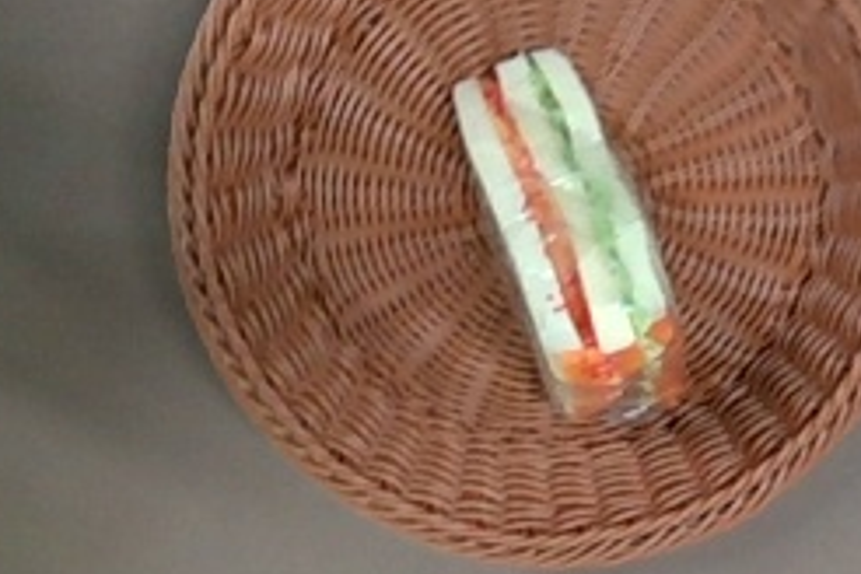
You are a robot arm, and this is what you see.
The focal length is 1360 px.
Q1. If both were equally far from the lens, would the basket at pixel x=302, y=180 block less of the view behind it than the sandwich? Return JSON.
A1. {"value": "no"}

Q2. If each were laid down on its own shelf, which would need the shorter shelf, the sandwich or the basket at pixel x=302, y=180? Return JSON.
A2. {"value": "the sandwich"}

